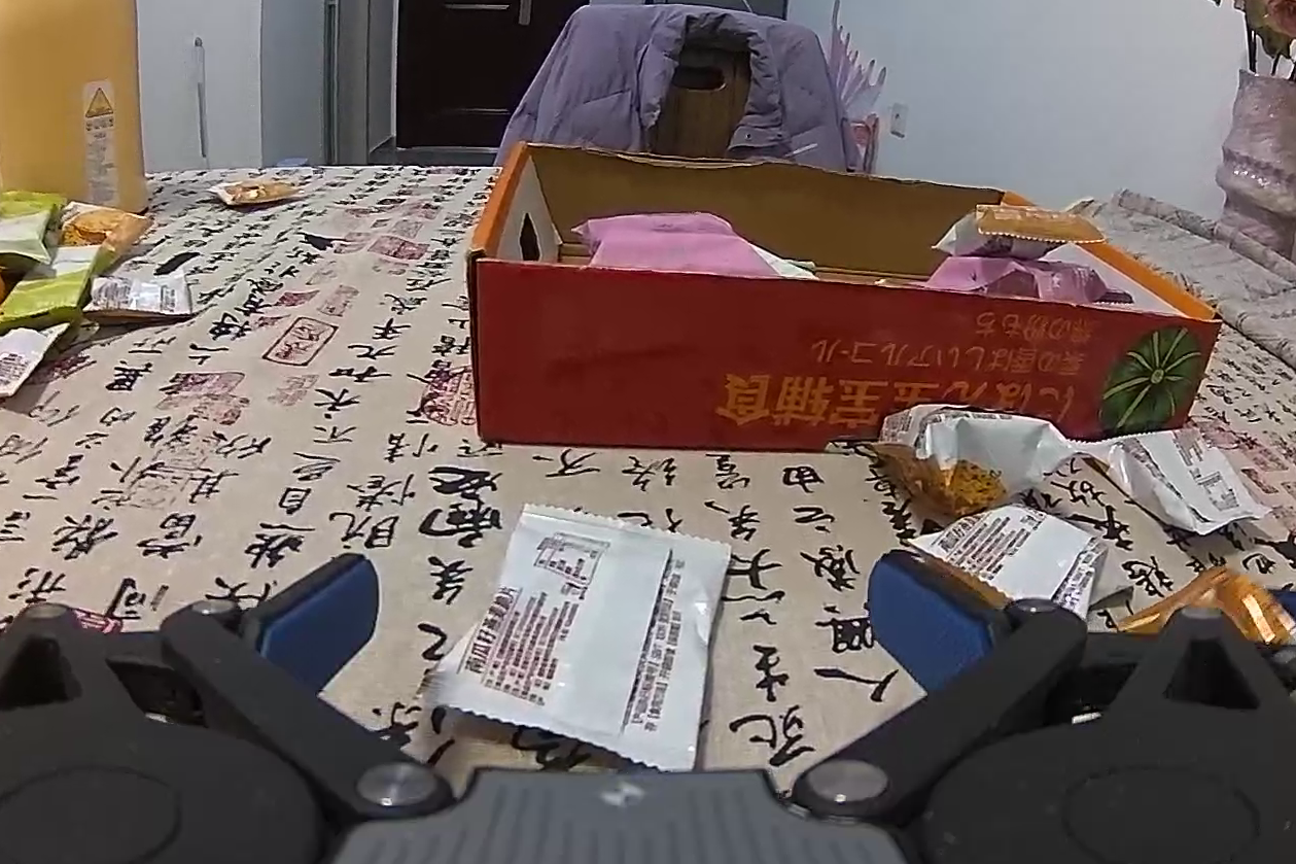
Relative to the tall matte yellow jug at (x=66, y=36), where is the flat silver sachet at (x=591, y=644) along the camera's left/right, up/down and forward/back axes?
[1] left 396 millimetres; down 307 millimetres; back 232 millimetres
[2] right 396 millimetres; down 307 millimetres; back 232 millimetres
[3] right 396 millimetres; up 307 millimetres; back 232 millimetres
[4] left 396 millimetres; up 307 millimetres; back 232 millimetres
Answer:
[2]
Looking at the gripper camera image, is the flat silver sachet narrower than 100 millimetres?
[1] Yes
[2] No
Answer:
[1]
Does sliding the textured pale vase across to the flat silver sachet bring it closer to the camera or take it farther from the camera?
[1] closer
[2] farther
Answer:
[1]
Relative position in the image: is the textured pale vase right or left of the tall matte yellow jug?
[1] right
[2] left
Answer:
[1]
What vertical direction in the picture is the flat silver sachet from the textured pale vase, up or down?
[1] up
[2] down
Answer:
[2]
